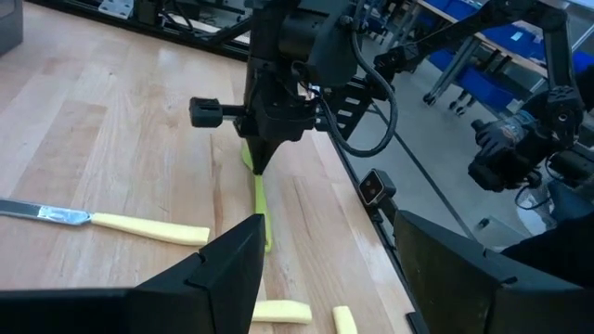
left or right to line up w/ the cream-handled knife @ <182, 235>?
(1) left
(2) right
(1) left

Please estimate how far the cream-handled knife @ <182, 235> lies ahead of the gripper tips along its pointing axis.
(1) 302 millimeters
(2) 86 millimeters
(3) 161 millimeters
(3) 161 millimeters

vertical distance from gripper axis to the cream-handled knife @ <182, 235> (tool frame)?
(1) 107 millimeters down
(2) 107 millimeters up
(1) 107 millimeters down

